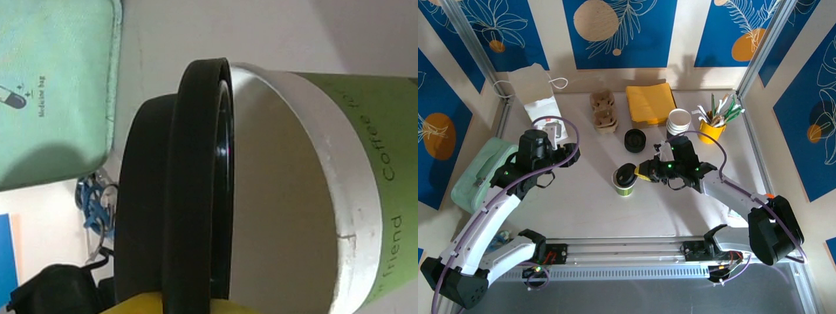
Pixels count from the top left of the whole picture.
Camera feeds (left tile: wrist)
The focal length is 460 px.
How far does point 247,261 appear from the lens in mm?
153

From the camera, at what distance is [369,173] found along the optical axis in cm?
11.1

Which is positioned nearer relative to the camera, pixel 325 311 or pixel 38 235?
pixel 325 311

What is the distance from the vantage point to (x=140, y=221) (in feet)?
0.322

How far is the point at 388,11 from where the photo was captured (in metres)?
0.213

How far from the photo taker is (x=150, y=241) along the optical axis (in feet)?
0.312

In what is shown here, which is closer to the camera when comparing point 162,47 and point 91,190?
point 162,47

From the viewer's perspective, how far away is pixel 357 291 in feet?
0.371

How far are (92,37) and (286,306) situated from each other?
1.369 feet

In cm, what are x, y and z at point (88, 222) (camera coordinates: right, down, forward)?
(-16.3, 8.8, 61.4)

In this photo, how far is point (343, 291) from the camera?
0.353ft

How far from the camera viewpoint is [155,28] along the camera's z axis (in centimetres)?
43.3

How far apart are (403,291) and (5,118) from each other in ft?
1.398

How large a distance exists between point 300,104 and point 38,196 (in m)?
0.693

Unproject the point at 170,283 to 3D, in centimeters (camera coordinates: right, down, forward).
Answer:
(-0.7, 2.2, 8.0)

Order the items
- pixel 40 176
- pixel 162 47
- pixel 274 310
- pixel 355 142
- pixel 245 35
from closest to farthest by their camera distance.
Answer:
pixel 355 142 < pixel 274 310 < pixel 245 35 < pixel 162 47 < pixel 40 176

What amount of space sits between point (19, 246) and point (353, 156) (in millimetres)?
731

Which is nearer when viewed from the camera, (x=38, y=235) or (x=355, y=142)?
(x=355, y=142)

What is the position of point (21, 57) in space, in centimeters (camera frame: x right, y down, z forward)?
(-19.3, -10.2, 46.2)

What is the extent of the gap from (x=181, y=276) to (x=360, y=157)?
5.6 cm

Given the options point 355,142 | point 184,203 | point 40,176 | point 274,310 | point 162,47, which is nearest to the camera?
point 184,203

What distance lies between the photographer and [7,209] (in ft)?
2.333

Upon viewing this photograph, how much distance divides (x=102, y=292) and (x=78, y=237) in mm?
341
